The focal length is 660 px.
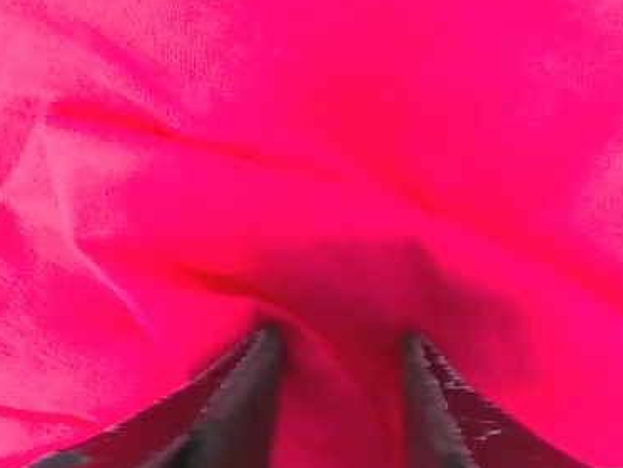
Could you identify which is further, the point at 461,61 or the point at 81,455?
the point at 461,61

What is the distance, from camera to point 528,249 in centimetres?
14.6

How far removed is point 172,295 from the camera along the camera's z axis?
0.14 meters

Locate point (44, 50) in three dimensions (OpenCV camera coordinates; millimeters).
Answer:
(-55, -38, 141)

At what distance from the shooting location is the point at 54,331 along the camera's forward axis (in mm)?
151

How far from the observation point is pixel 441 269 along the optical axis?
0.14 meters

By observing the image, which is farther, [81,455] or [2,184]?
[2,184]

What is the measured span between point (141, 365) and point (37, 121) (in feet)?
0.19

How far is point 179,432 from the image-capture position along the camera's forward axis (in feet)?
0.28

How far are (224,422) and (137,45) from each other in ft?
0.28

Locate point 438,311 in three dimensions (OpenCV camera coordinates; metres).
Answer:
(0.029, 0.018, 0.148)

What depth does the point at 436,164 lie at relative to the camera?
14.5 centimetres

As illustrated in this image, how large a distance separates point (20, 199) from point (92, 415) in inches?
2.00

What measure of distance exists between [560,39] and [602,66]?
11 mm

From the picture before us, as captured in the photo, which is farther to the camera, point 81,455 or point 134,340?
point 134,340

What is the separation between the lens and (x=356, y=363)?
15.2cm

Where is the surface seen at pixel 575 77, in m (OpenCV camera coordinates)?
(0.058, -0.034, 0.141)

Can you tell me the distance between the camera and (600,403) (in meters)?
0.14

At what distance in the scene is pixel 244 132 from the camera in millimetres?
142
